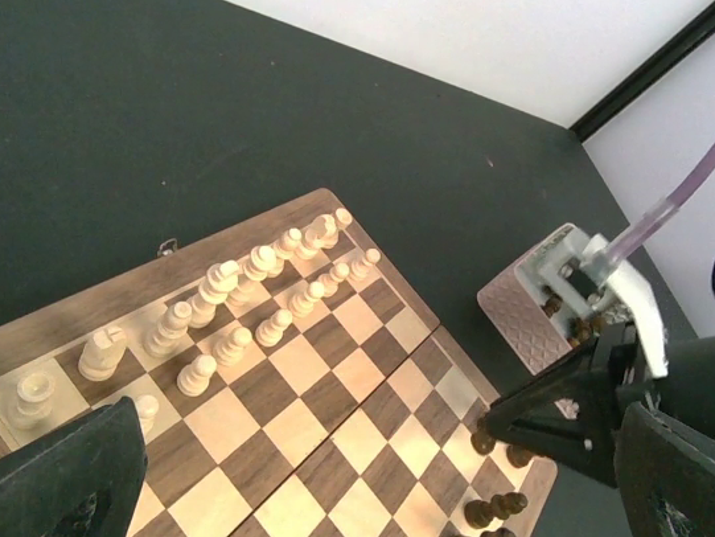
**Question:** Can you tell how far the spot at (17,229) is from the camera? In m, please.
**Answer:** Close to 0.297 meters.

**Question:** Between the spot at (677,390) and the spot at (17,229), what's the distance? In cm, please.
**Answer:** Around 35.7 centimeters, point to point.

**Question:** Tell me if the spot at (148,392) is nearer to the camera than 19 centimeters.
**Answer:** No.

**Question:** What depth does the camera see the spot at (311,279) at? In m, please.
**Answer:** I'd estimate 0.361 meters.

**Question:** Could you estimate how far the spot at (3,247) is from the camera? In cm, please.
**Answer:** About 28.8 centimeters.

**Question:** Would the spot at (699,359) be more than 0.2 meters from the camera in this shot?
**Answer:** Yes.

